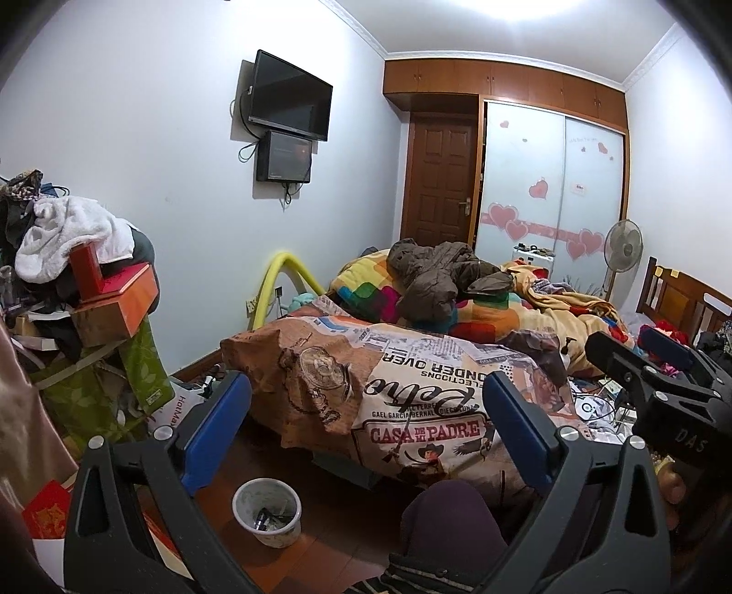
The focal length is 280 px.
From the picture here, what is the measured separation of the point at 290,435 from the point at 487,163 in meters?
2.58

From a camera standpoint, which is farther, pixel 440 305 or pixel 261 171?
pixel 261 171

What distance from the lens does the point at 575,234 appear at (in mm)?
2029

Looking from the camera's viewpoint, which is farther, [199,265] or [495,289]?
[199,265]

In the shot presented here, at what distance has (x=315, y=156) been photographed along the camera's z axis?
1.76 metres

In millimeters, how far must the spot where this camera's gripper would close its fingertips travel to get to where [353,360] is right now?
638

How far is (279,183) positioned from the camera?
1537mm

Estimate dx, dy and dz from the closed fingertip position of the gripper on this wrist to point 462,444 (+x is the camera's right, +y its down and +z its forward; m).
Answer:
(0.216, 0.300, 0.408)

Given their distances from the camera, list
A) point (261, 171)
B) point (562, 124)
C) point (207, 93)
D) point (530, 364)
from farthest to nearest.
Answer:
point (562, 124)
point (261, 171)
point (207, 93)
point (530, 364)

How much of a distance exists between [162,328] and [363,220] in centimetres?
203.7

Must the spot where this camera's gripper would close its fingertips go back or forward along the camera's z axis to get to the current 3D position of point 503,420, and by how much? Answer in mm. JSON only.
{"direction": "back", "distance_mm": 28}

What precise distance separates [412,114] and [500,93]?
1.24 m

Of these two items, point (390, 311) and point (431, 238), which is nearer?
point (390, 311)

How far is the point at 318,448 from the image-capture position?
64.8 cm

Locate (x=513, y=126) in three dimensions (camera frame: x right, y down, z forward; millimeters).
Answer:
(1354, -1558, 1990)

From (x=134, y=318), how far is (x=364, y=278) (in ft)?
3.10

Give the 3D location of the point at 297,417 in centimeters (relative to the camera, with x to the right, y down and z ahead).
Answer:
(-16.9, 30.0, 62.7)

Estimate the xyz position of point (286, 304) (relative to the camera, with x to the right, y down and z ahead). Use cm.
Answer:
(-54.6, 6.8, 186.0)

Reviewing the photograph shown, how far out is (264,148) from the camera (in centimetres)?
129.2

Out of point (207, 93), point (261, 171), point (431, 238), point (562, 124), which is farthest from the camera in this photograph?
point (431, 238)

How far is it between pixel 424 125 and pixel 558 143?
1.62 m

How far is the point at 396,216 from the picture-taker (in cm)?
337.7

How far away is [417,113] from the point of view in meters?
2.86

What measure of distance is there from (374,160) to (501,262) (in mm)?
1572

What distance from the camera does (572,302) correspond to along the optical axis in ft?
3.31

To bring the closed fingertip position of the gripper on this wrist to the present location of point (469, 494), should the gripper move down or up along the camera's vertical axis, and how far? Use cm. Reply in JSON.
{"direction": "down", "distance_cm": 29.9}

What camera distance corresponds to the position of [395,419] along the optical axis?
0.61m
